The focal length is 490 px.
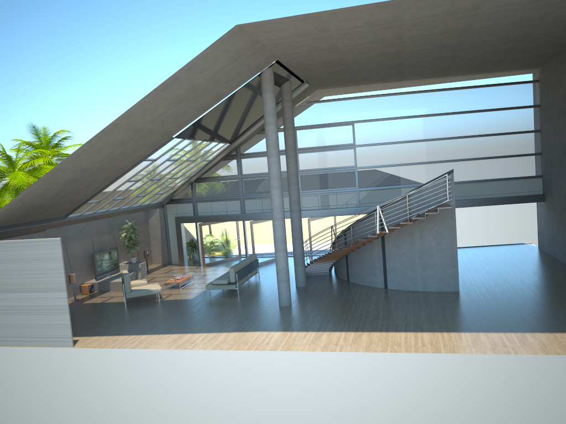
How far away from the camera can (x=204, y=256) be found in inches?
860

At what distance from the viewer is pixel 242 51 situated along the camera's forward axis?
11872mm

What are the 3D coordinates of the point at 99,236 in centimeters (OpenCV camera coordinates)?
(-736, 97, 1969)

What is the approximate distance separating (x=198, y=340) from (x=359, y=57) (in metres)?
9.16

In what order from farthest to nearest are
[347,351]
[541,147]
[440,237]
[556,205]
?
1. [541,147]
2. [556,205]
3. [440,237]
4. [347,351]

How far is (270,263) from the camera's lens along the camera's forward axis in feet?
70.3

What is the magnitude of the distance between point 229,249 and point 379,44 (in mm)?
12664

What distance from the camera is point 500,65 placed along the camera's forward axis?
689 inches

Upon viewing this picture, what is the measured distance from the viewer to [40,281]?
12271 mm

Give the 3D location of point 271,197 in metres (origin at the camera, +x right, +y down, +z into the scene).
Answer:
(-0.33, -0.41, 14.28)

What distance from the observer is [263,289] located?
16.7m

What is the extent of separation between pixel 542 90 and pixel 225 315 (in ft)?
47.6

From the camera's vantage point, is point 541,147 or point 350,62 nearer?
point 350,62

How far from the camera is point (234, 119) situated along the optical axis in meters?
16.7

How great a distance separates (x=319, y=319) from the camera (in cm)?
1288

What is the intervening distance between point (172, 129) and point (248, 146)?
7.01 m

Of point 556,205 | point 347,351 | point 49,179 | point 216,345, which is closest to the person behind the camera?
point 347,351

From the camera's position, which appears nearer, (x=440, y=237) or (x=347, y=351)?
(x=347, y=351)

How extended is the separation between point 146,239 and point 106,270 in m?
3.96

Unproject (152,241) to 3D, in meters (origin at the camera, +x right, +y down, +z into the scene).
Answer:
(-6.26, 1.42, 23.48)

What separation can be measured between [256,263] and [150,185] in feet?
16.2

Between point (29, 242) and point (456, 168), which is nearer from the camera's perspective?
point (29, 242)

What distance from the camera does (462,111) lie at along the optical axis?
63.4 feet
